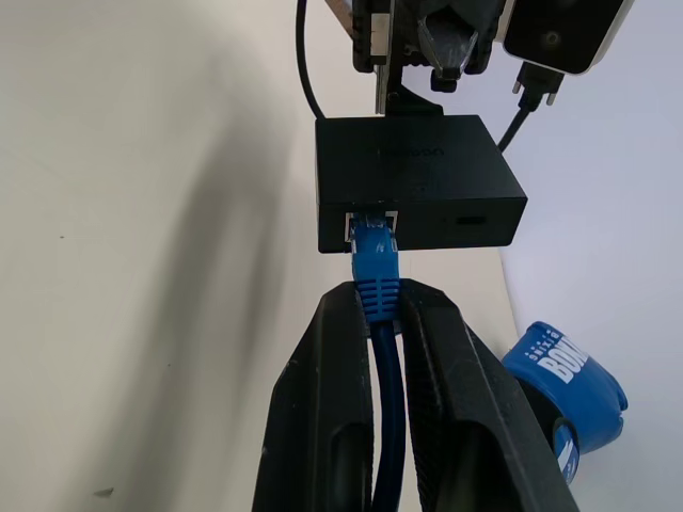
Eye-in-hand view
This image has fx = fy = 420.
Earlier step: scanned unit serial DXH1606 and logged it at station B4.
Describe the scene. A dark gripper holds a blue cable whose connector is at a port on a black box. The box rests on a pale surface, with other dark equipment and cables behind it. A blue object with white lettering is off to the right.
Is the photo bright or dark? Bright, with soft shadows.
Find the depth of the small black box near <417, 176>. 0.125 m
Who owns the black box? Can't tell from the photo.
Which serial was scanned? The scanned serial was DXH1606.
